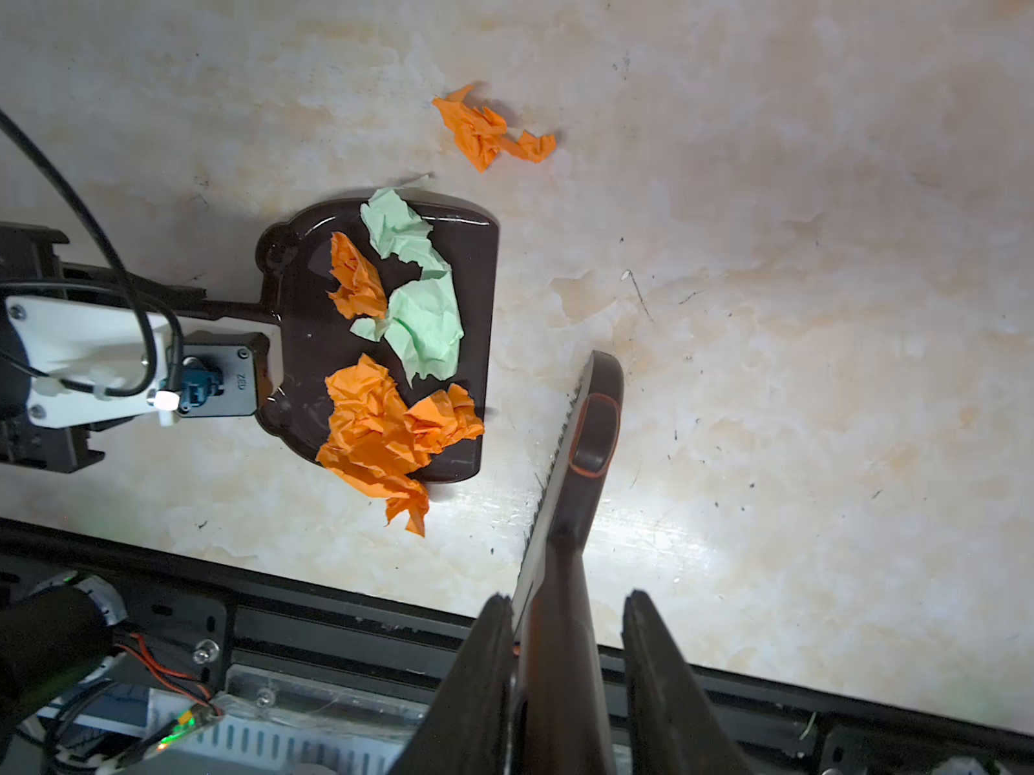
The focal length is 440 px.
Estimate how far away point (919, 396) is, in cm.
28.1
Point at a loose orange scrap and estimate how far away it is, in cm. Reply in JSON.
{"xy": [485, 134], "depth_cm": 26.3}
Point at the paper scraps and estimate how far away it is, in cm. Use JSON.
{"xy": [395, 430], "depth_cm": 28.7}
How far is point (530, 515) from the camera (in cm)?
29.5
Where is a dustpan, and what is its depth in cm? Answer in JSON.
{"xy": [296, 295], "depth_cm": 28.5}
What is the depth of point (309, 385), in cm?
29.2
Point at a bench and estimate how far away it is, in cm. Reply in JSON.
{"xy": [837, 336], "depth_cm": 28.0}
